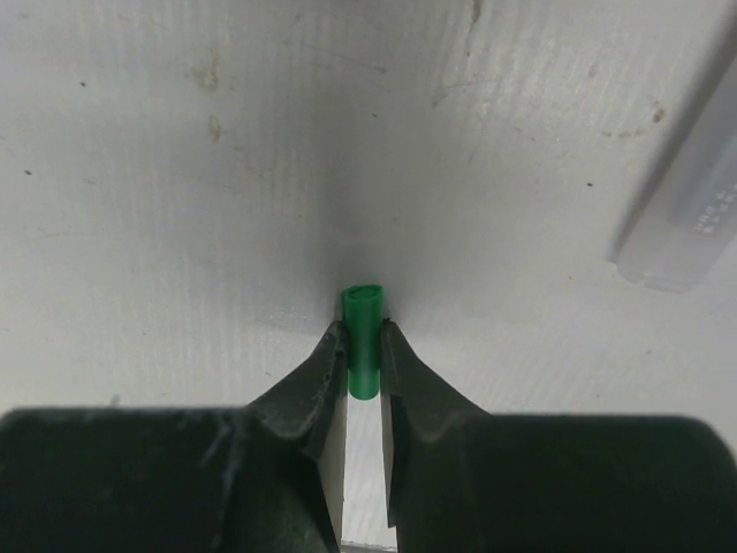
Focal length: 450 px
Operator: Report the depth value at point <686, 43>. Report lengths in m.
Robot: 0.105
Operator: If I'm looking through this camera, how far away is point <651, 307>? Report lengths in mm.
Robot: 142
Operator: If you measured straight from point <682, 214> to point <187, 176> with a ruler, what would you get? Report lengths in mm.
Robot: 133
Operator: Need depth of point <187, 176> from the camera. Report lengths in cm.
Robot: 12.6
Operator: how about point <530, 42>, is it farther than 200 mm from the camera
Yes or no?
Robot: no
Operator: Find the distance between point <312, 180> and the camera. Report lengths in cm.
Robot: 12.5
